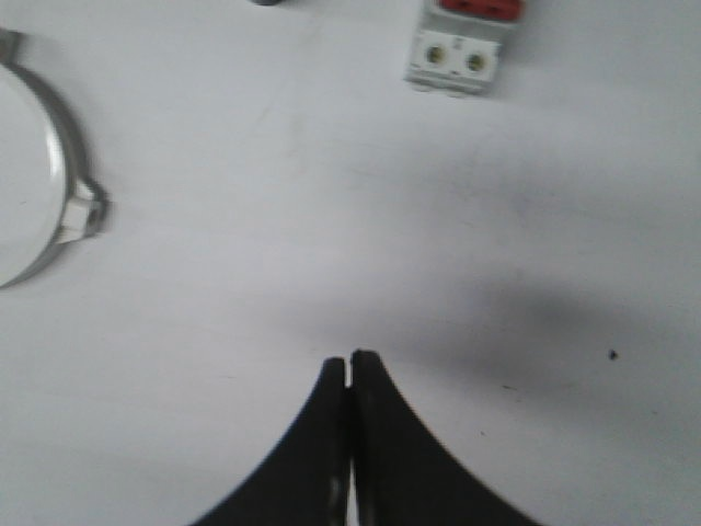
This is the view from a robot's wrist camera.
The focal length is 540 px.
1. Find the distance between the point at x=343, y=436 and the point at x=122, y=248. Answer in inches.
9
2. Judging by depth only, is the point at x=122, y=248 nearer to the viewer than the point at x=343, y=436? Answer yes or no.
no
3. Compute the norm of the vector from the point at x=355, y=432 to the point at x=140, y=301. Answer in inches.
9
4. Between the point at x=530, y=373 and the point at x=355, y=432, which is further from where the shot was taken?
point at x=530, y=373
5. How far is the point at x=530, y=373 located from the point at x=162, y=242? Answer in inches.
8
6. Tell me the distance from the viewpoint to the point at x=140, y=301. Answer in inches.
11
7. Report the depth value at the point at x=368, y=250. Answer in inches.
11
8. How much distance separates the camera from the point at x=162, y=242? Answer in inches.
11
